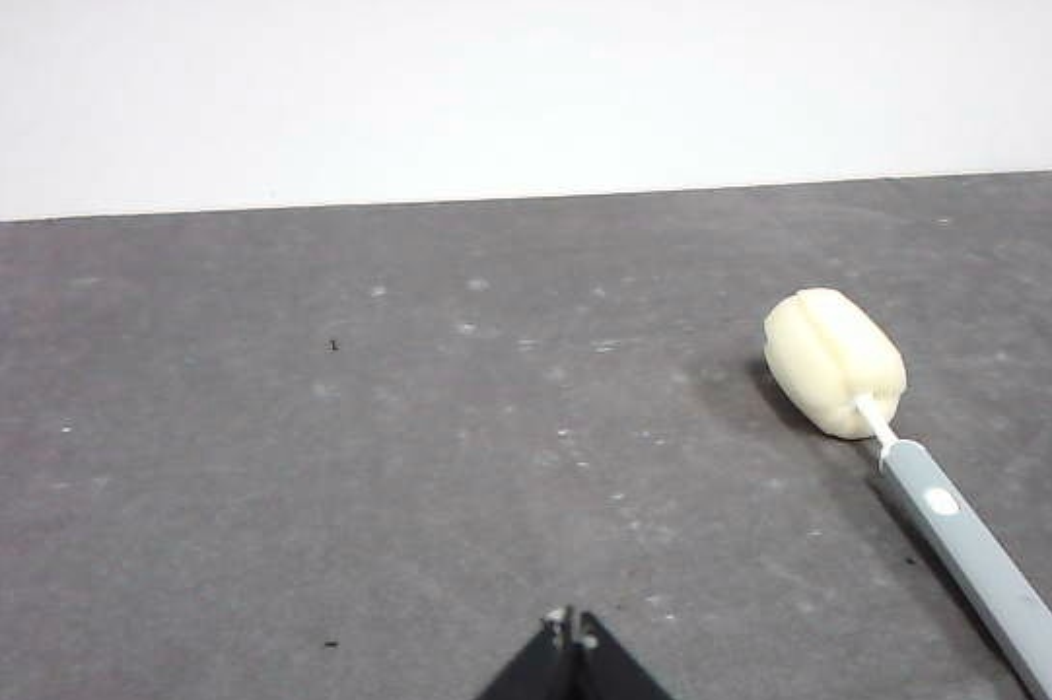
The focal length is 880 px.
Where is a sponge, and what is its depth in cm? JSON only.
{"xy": [827, 354], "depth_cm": 41.1}
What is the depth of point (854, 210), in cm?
72.7
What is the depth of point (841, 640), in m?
0.298
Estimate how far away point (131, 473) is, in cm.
38.3
